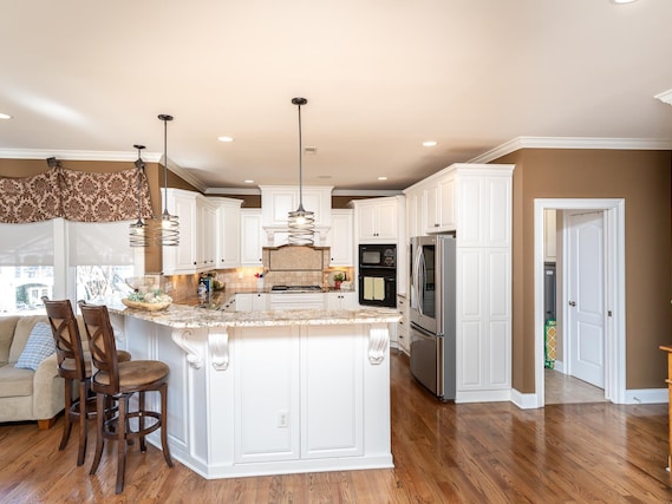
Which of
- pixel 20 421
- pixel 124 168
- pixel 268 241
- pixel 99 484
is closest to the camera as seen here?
pixel 99 484

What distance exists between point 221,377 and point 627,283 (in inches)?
152

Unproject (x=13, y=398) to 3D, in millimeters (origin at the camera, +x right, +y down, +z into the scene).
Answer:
(-2687, 1220, 3338)

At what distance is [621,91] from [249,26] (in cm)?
251

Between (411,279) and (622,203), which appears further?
(411,279)

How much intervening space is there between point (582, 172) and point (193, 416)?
4.07 meters

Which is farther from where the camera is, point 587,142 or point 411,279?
point 411,279

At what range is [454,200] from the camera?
13.6 ft

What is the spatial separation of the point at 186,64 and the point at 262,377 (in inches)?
78.8

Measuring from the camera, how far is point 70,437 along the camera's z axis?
10.8ft

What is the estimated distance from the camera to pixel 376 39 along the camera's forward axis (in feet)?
6.76

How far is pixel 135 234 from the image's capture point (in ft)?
12.4

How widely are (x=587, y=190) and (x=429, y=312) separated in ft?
6.37

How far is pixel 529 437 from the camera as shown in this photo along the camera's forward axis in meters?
3.33

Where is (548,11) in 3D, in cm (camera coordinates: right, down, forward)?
(95, -108, 184)

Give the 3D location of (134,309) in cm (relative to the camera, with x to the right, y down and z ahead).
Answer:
(-150, 43, 299)

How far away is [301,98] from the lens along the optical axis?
2825 millimetres

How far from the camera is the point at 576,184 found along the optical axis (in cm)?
399

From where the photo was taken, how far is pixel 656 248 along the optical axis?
3.99m

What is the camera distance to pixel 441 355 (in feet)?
13.5

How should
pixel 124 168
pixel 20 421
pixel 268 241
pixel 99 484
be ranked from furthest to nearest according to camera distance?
pixel 268 241
pixel 124 168
pixel 20 421
pixel 99 484

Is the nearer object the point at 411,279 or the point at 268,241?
the point at 411,279

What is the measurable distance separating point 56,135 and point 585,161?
4970 millimetres
